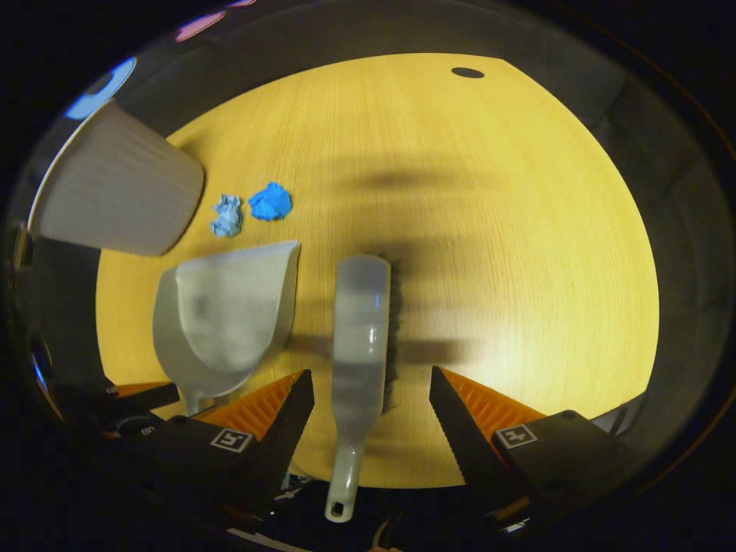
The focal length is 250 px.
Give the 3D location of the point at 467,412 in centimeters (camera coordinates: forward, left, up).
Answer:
(9.6, -4.8, -7.1)

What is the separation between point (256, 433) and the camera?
7.8 cm

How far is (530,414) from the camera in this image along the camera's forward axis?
0.084m

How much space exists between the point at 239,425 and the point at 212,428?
0.014 metres

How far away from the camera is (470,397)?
0.108 metres

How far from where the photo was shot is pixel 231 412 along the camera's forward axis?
3.62 inches

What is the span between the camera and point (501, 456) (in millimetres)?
61

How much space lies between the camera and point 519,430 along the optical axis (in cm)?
7.0

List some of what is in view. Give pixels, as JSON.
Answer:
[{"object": "broom", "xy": [359, 337]}]

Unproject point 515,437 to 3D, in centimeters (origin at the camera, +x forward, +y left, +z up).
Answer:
(6.6, -6.0, -6.9)

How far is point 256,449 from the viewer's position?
0.067 metres

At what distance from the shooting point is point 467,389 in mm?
115
